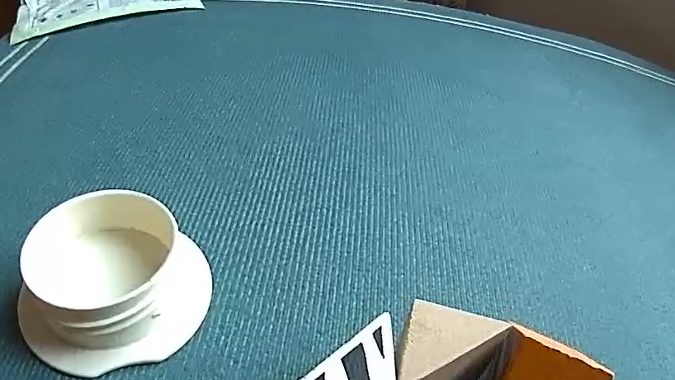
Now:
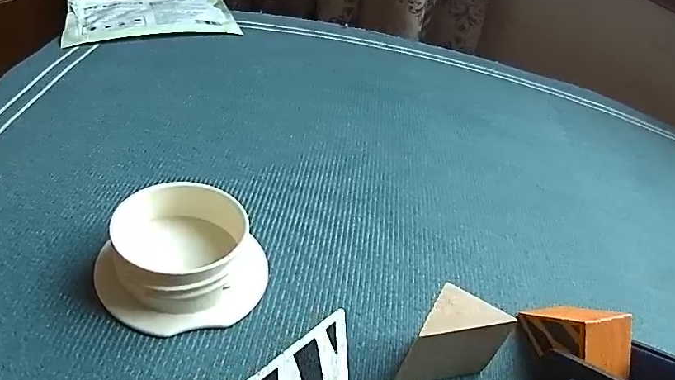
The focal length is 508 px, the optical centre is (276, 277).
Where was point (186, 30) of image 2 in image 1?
[142, 10]
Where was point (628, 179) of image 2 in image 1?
[640, 137]
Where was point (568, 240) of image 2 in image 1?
[577, 216]
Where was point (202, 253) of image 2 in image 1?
[130, 274]
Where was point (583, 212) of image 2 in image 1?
[592, 180]
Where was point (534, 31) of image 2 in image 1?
out of view
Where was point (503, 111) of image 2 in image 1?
[496, 67]
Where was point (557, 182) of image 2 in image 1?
[560, 146]
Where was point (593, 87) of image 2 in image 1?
[594, 35]
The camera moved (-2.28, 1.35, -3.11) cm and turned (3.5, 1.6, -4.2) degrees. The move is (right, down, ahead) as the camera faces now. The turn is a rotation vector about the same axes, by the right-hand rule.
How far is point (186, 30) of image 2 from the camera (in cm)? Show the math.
Same point in image 1: (142, 10)
Lens distortion: too large to triangulate
Depth by eye ≈ 36.3 cm
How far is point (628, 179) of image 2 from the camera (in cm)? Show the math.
Same point in image 1: (640, 137)
Lens distortion: too large to triangulate
Depth by eye ≈ 29.3 cm
